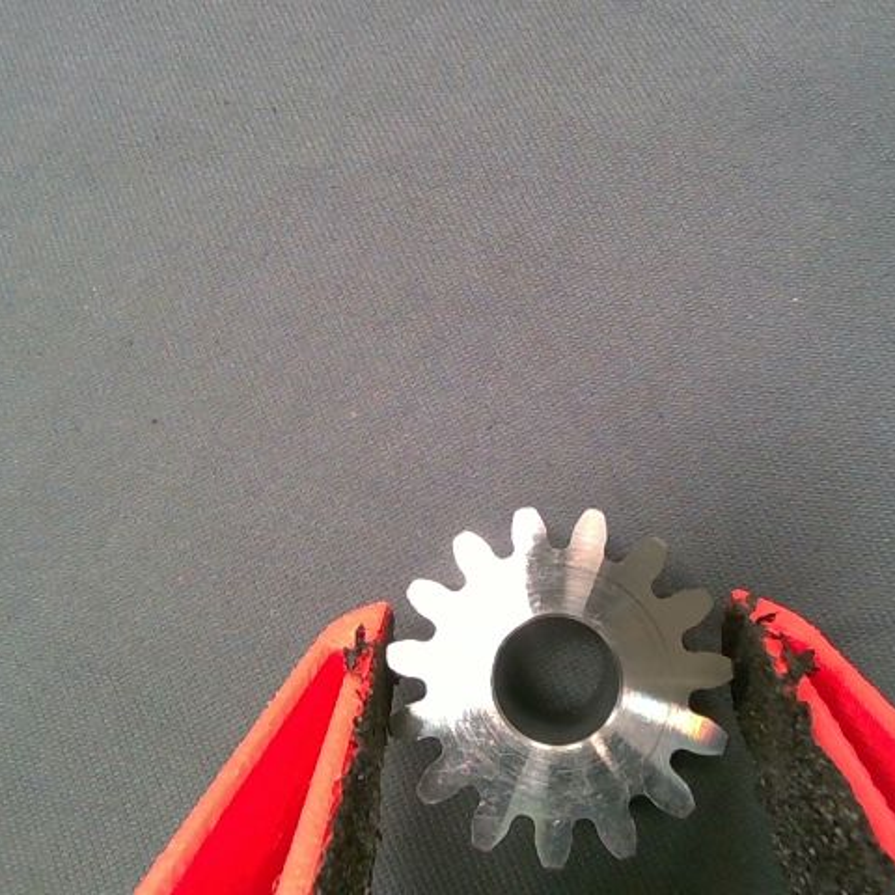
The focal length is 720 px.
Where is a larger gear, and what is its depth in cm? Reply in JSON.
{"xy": [536, 774], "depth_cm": 8.1}
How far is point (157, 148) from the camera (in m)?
0.131
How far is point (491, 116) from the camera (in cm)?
12.7
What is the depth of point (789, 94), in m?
0.125
